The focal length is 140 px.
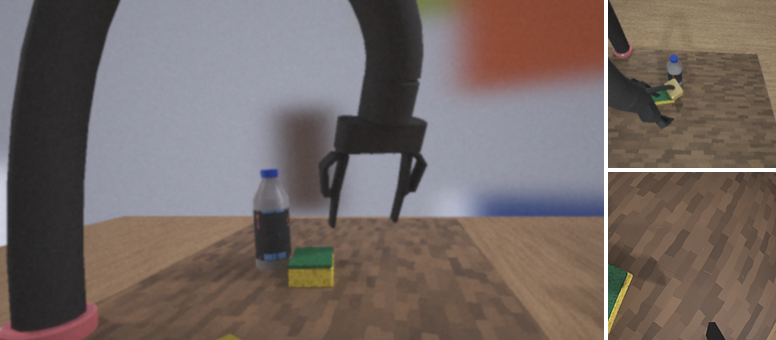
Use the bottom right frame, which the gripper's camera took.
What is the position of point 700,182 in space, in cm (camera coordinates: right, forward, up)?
(2.2, 23.5, 13.3)

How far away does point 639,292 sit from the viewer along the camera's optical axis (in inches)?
6.78

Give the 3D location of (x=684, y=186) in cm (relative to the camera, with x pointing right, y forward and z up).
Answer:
(-0.8, 22.6, 12.2)

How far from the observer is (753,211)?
242mm

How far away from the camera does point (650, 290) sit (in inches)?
6.91

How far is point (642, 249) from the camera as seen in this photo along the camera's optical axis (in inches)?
7.35

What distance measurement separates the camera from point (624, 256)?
0.180m

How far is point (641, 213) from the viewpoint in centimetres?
20.0

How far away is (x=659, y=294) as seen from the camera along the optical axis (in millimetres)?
177

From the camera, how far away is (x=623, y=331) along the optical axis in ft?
0.506

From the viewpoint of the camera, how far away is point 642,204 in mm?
204

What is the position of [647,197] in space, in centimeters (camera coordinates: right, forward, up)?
(-6.7, 20.9, 9.8)
